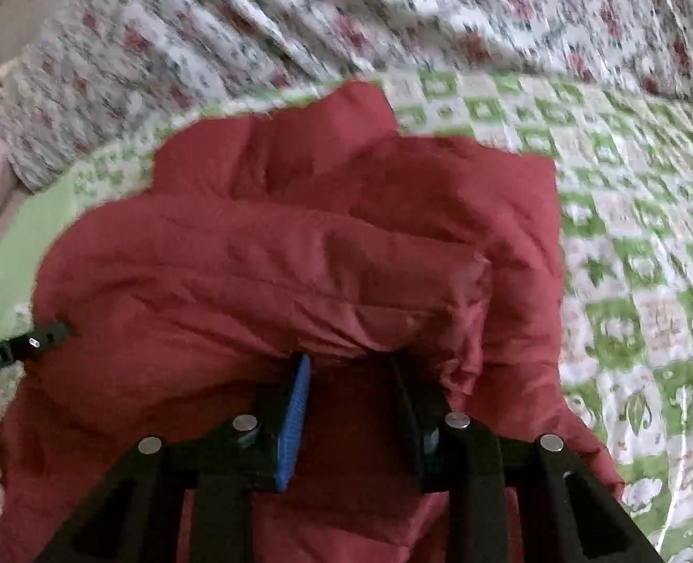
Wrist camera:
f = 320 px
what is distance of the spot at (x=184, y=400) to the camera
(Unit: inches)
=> 4.8 in
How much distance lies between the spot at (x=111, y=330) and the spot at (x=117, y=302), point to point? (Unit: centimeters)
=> 1.4 cm
